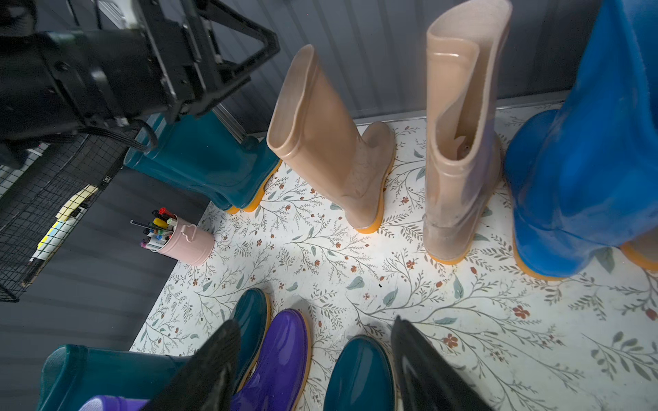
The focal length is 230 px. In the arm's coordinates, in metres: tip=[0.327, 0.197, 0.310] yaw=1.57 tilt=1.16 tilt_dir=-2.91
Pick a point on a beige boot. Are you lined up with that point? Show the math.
Beige boot: at (343, 161)
Going straight down, the gripper lands at: (420, 370)
Offset right in the image ≈ -0.025 m
Offset up in the image ≈ 0.214 m
Image right, in the arm's axes = (cos(yaw), sin(yaw)) = (cos(1.57), sin(1.57)) = (0.001, 1.000)
Image up, in the arm's axes = (-sin(yaw), cos(yaw)) = (-1.000, 0.001)
Move = offset right × image right + offset up × image up = -0.025 × (0.001, 1.000) + 0.214 × (-1.000, 0.001) = (-0.214, -0.025) m
Target = tip + move = (0.327, 0.197) + (-0.214, -0.025) = (0.113, 0.172) m
Length of the move = √((-0.214)² + (-0.025)²) = 0.215 m
Lined up (within 0.02 m)? 0.215 ≥ 0.02, so no
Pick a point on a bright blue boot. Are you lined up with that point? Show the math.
Bright blue boot: at (581, 161)
Going straight down, the gripper lands at: (420, 370)
Offset right in the image ≈ 0.155 m
Offset up in the image ≈ 0.099 m
Image right, in the arm's axes = (cos(yaw), sin(yaw)) = (cos(1.57), sin(1.57)) = (0.001, 1.000)
Image up, in the arm's axes = (-sin(yaw), cos(yaw)) = (-1.000, 0.001)
Move = offset right × image right + offset up × image up = 0.155 × (0.001, 1.000) + 0.099 × (-1.000, 0.001) = (-0.099, 0.155) m
Target = tip + move = (0.327, 0.197) + (-0.099, 0.155) = (0.228, 0.352) m
Length of the move = √((-0.099)² + 0.155²) = 0.184 m
Lined up (within 0.02 m)? 0.184 ≥ 0.02, so no
